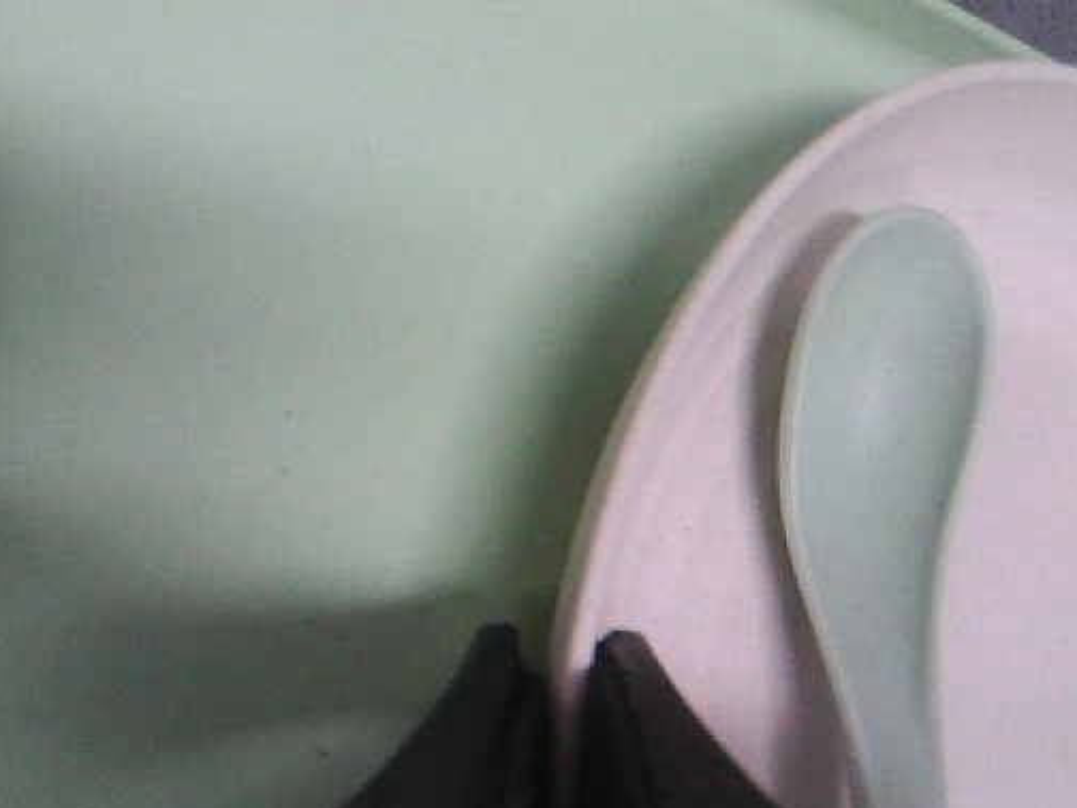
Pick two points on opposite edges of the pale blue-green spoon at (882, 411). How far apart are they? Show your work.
Real size ≈ 8.9 cm
Edge pixels: (855, 785), (897, 209)
Apparent size = √((897 - 855)² + (785 - 209)²) = 578 px
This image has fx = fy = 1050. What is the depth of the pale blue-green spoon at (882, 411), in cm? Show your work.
Depth = focal length · real size / apparent size = 1050 · 8.9 / 578 = 16.2 cm
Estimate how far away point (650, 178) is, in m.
0.161
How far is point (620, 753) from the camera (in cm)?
9.7
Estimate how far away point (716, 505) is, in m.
0.154
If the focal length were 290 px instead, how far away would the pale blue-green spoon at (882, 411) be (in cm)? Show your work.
Depth = focal length · real size / apparent size = 290 · 8.9 / 578 = 4.5 cm
